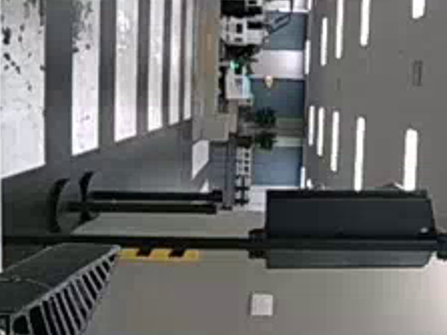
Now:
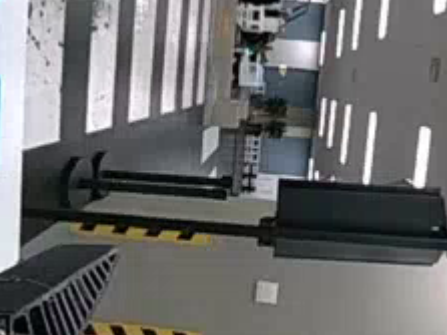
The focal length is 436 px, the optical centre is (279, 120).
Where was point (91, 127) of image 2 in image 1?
[77, 149]
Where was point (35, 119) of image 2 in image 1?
[17, 145]
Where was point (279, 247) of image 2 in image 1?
[271, 259]
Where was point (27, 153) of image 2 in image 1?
[8, 180]
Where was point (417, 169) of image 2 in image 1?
[407, 172]
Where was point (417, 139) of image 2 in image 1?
[405, 143]
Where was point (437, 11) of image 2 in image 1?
[416, 15]
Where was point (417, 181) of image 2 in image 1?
[407, 184]
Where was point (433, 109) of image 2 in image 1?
[419, 112]
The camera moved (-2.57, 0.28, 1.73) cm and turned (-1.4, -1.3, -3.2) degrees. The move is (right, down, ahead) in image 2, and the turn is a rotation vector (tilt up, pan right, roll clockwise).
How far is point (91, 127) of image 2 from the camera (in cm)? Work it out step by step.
In image 1: (77, 149)
Lens distortion: small
Without the rotation = (77, 149) rotated by (1.4, 1.3, 3.2) degrees = (88, 127)
Shift in x = 88 − 91 = -3 px, too small to triangulate
Depth ≈ 266.6 cm
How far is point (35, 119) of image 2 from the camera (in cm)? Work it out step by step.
In image 1: (17, 145)
Lens distortion: small
Without the rotation = (17, 145) rotated by (1.4, 1.3, 3.2) degrees = (30, 120)
Shift in x = 30 − 35 = -5 px, too small to triangulate
Depth ≈ 203.1 cm
